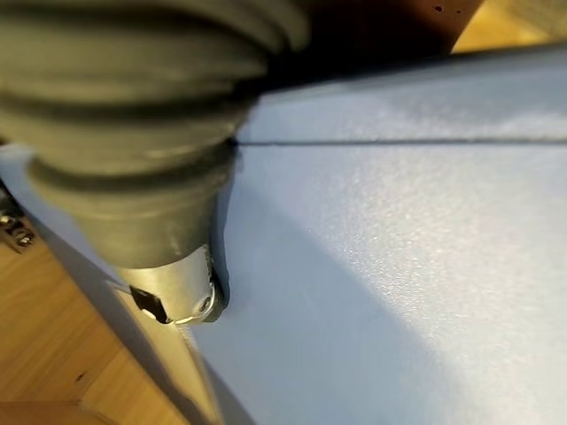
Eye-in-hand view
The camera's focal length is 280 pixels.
- Please determine whether point x=272, y=340 is closer to the camera than point x=390, y=305. Return JSON.
- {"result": false}
- Give the depth of point x=291, y=251 relative to the camera. I need it in centimeters. Return JSON.
- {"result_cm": 7.6}
- Depth reading at point x=289, y=186, in centimeters? Return JSON.
- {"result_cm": 6.5}
- How far is point x=453, y=354 from me, looking through this camera, in centimeters? Return JSON.
- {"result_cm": 6.3}
- How far away from the viewer does point x=242, y=181 sit, in centimeters? Return JSON.
- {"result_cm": 7.1}
